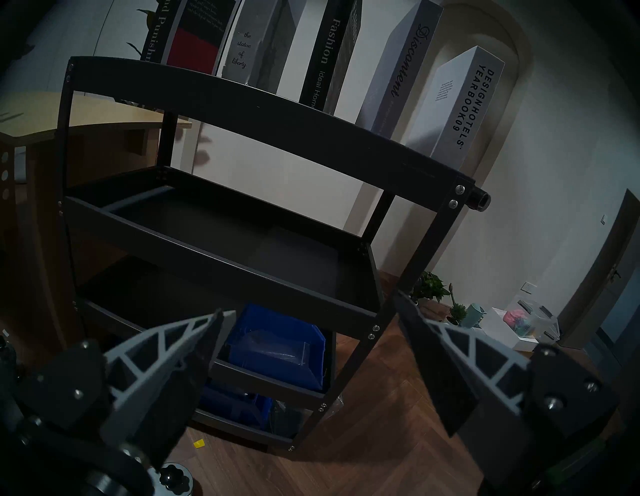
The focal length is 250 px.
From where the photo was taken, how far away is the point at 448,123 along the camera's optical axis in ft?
0.967

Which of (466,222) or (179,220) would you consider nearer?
(179,220)

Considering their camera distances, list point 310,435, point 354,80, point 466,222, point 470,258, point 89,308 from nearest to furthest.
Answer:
point 89,308
point 310,435
point 354,80
point 466,222
point 470,258

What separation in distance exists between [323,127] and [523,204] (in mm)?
2017

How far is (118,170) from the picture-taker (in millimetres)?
578

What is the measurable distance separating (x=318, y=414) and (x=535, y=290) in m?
2.618

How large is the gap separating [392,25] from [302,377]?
1856 millimetres

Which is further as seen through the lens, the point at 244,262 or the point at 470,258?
the point at 470,258

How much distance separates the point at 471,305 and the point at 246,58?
189.3 centimetres

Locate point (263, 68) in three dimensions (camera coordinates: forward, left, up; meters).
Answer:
(0.327, 0.078, 0.266)

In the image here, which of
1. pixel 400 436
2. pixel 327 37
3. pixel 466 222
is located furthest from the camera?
pixel 466 222

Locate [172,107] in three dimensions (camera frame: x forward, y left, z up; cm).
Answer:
(29.2, 19.2, 18.8)

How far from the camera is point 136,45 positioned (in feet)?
4.813

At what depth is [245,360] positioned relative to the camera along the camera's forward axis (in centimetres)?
51.4

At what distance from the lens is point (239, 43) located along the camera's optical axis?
0.908ft

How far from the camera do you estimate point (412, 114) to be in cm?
162.3

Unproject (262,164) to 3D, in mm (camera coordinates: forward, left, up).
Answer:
(1833, 416, 651)

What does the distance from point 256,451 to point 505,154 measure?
6.927 feet

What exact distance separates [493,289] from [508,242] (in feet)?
1.395

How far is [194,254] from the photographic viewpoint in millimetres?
381

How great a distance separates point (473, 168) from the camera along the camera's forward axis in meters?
1.718

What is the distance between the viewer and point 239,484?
560 mm

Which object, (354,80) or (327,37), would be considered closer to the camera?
(327,37)
